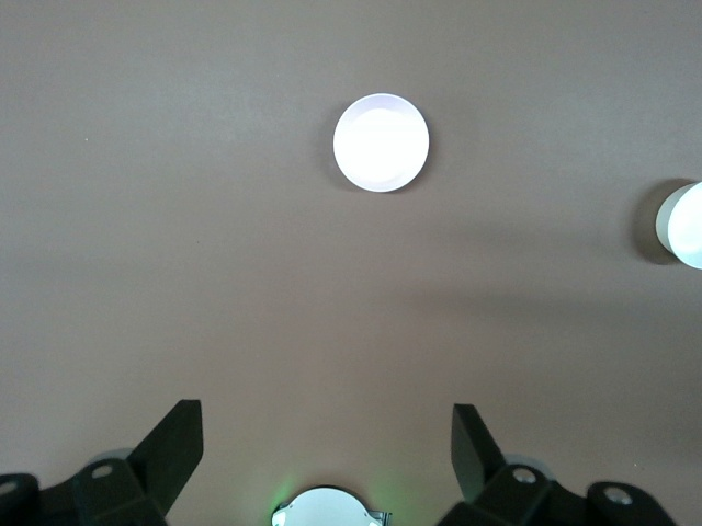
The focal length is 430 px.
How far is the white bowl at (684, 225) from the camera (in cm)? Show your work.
Actual span: about 9.1 cm
Edge pixels: (677, 189), (677, 259)
Span in the image = 259 - 189 = 70 px
Depth = focal length * actual span / span in the image = 430 * 9.1 / 70 = 55.9 cm
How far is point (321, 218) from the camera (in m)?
0.605
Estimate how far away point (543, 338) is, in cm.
62.5
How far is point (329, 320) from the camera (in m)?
0.640
